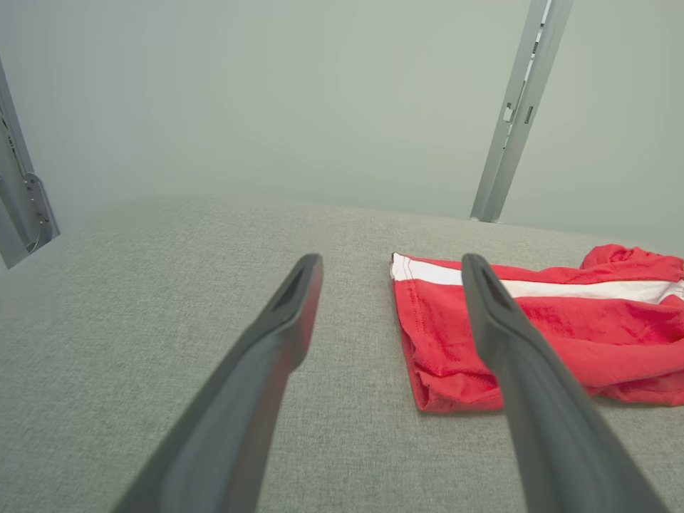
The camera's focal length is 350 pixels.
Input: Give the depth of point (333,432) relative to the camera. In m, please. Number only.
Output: 0.211
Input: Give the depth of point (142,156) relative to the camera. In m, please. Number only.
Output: 0.759
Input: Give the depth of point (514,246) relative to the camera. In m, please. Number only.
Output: 0.411
